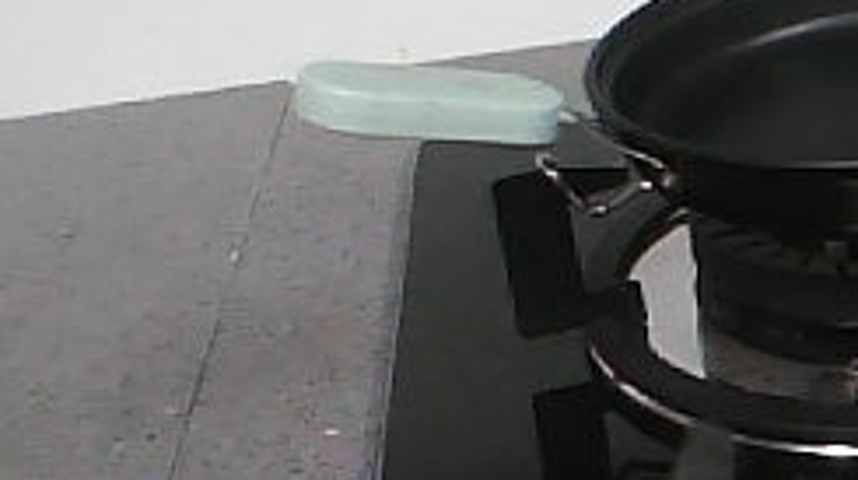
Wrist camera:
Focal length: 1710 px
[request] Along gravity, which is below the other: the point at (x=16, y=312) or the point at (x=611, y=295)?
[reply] the point at (x=16, y=312)
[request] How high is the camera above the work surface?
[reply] 10.1 inches
